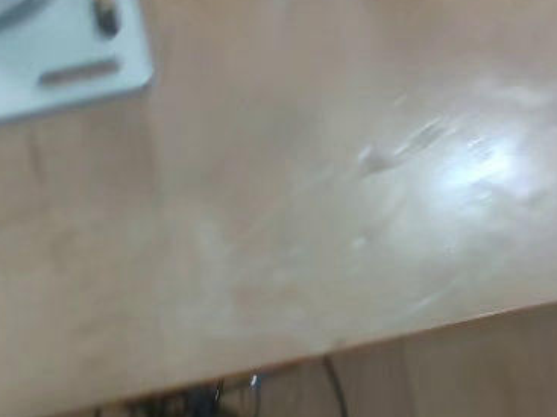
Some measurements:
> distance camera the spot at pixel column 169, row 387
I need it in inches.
Approx. 13.5 inches
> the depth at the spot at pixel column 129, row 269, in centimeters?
Approx. 34.7 centimeters
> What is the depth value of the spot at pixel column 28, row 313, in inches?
Approx. 13.6 inches
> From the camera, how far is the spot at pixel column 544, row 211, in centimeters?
Approx. 34.7 centimeters
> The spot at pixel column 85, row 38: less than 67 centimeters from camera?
Yes
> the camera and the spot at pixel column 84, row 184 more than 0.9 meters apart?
No
